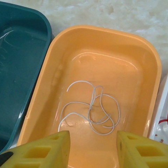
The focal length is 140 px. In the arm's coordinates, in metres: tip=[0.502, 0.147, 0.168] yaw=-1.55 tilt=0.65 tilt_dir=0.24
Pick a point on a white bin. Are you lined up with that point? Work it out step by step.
White bin: pixel (162, 91)
Going straight down, the gripper lands at: (106, 121)
Offset right in the image ≈ 0.076 m
Offset up in the image ≈ 0.042 m
Image right, in the arm's axes = (cos(yaw), sin(yaw)) = (cos(-1.55), sin(-1.55)) = (0.021, -1.000)
Image up, in the arm's axes = (-sin(yaw), cos(yaw)) = (1.000, 0.021)
Move = offset right × image right + offset up × image up = 0.076 × (0.021, -1.000) + 0.042 × (1.000, 0.021) = (0.044, -0.075) m
New position = tip + move = (0.502, 0.147) + (0.044, -0.075) = (0.546, 0.072) m
Distance to move = √(0.044² + (-0.075)²) = 0.087 m
Lined up (within 0.02 m)? 0.087 ≥ 0.02, so no
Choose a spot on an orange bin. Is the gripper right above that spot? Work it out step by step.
Orange bin: pixel (96, 29)
Going straight down, the gripper lands at: (106, 121)
Offset right in the image ≈ -0.008 m
Offset up in the image ≈ 0.133 m
Image right, in the arm's axes = (cos(yaw), sin(yaw)) = (cos(-1.55), sin(-1.55)) = (0.021, -1.000)
Image up, in the arm's axes = (-sin(yaw), cos(yaw)) = (1.000, 0.021)
Move = offset right × image right + offset up × image up = -0.008 × (0.021, -1.000) + 0.133 × (1.000, 0.021) = (0.133, 0.011) m
New position = tip + move = (0.502, 0.147) + (0.133, 0.011) = (0.635, 0.158) m
Distance to move = √(0.133² + 0.011²) = 0.133 m
Lined up (within 0.02 m)? 0.133 ≥ 0.02, so no
